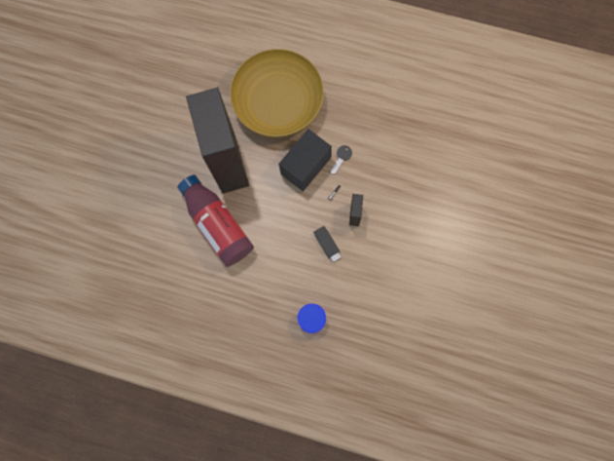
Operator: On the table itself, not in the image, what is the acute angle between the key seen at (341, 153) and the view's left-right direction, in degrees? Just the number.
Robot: 50
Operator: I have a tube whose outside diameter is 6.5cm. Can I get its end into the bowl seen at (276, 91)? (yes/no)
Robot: Yes
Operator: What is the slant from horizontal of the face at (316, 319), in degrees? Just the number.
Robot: 0
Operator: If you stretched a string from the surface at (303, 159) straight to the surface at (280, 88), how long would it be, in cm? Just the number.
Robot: 12.9
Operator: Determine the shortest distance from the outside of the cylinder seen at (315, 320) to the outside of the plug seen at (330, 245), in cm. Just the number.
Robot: 6.1
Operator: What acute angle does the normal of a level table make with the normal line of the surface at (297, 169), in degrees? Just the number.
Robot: 1
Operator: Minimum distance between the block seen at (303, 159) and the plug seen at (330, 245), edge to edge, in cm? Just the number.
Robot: 5.5
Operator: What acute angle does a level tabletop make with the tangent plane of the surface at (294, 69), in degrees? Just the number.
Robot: 35
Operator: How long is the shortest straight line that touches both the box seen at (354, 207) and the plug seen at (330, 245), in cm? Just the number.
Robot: 2.8
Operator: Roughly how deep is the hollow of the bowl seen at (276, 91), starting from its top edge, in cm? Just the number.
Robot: 2.9
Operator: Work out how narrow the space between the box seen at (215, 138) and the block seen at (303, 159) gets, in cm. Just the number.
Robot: 4.4
